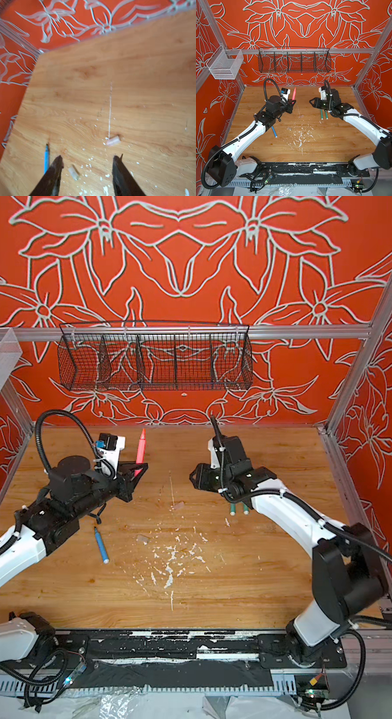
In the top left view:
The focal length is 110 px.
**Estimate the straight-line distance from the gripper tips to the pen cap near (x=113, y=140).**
It's 22.1 cm.

